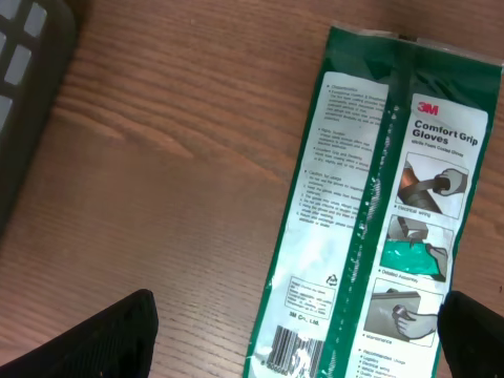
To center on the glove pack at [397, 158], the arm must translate right.
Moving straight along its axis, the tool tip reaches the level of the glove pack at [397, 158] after 16 cm.
